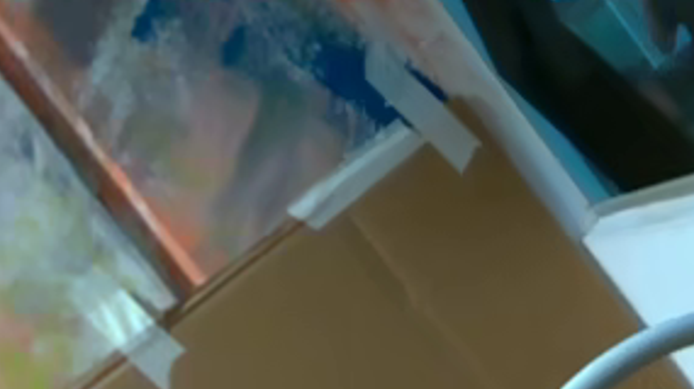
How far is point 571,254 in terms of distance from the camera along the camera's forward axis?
103.8cm

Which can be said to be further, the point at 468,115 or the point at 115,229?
the point at 468,115

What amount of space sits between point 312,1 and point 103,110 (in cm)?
28.9

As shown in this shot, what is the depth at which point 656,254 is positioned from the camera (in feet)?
2.943

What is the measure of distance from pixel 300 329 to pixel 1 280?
13.10 inches

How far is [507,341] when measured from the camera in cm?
100.5

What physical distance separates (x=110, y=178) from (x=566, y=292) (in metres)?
0.585

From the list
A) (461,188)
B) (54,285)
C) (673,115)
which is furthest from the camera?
(461,188)

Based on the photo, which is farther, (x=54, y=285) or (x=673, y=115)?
(x=54, y=285)

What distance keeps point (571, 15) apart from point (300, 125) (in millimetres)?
362

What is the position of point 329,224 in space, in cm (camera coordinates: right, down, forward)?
(-1.7, 3.8, 99.8)

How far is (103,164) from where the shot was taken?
0.976 metres

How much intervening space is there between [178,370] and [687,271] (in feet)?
1.959

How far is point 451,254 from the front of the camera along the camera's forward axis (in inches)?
39.90

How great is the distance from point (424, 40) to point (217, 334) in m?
0.459

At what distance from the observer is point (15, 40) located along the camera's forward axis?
0.981 metres

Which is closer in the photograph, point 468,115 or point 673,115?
point 673,115

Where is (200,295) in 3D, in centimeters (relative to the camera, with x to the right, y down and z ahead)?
(-16.6, 11.9, 96.5)

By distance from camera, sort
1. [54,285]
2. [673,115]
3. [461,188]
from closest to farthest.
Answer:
[673,115] → [54,285] → [461,188]

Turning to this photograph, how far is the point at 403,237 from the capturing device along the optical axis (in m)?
1.008

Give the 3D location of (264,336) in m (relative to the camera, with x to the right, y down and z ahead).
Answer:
(-0.094, 0.170, 0.967)

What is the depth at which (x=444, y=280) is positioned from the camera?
1.008 m

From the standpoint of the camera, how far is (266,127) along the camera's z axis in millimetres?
1008
